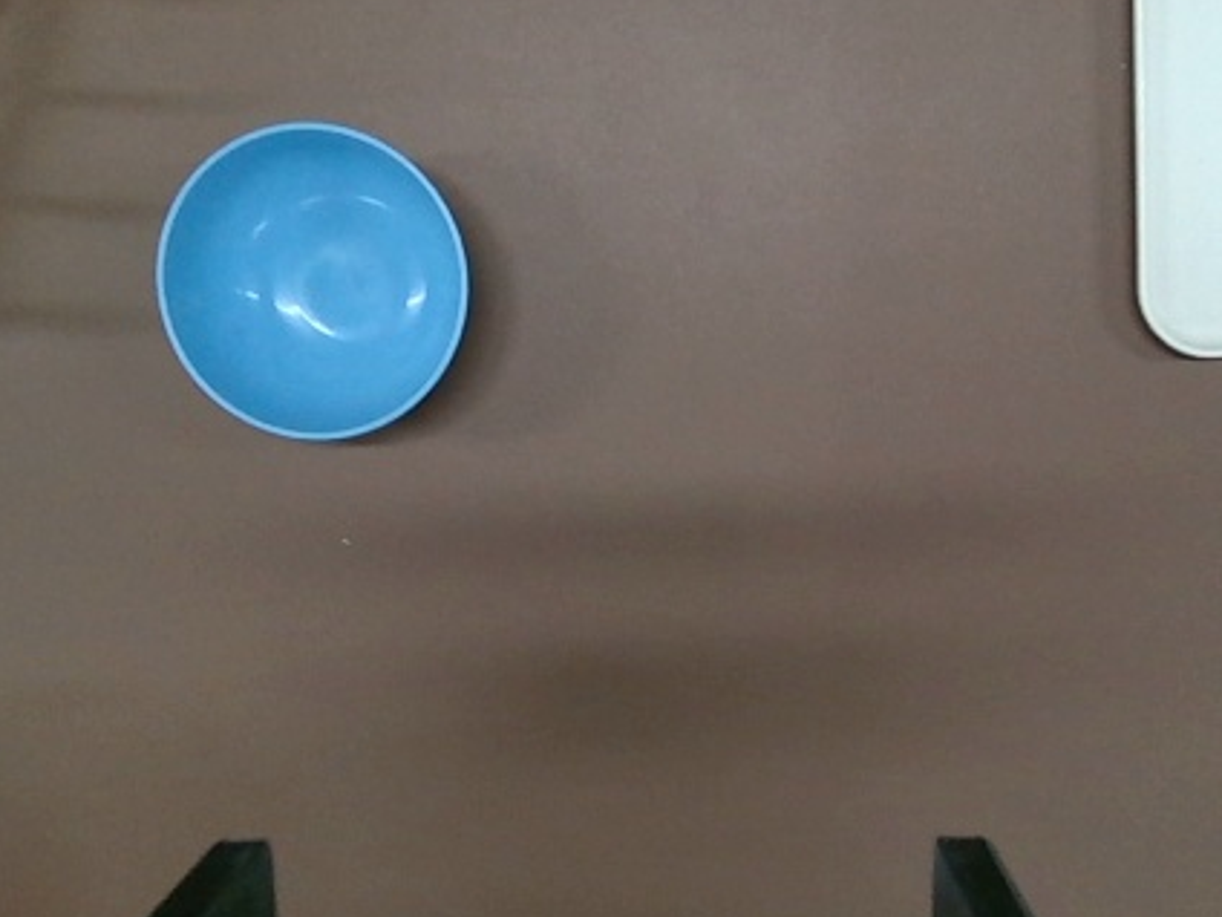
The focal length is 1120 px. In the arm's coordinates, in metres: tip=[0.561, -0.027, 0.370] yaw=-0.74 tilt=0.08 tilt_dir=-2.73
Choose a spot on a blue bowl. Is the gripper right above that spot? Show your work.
Blue bowl: pixel (312, 281)
Spot straight below the gripper: (683, 442)
Gap right in the picture ~ -0.170 m
Gap up in the picture ~ 0.079 m
Picture right, in the arm's axes = (cos(yaw), sin(yaw)) = (cos(-0.74), sin(-0.74)) = (0.738, -0.674)
Picture up, in the arm's axes = (-sin(yaw), cos(yaw)) = (0.674, 0.738)
Move = gap right * picture right + gap up * picture up = -0.170 * (0.738, -0.674) + 0.079 * (0.674, 0.738) = (-0.072, 0.173) m
New position = tip + move = (0.561, -0.027) + (-0.072, 0.173) = (0.489, 0.146) m
Length of the move = sqrt((-0.072)**2 + 0.173**2) = 0.187 m
Lined up (within 0.02 m)? 0.187 >= 0.02, so no
